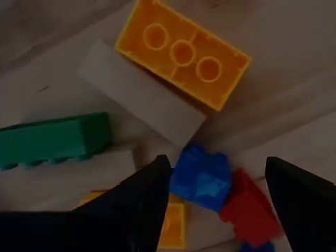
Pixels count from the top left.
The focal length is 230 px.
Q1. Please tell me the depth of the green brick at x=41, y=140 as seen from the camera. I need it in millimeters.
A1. 122 millimeters.

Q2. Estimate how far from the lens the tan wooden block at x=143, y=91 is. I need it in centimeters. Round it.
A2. 13 centimeters.

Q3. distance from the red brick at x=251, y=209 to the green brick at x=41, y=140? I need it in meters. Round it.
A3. 0.12 meters.

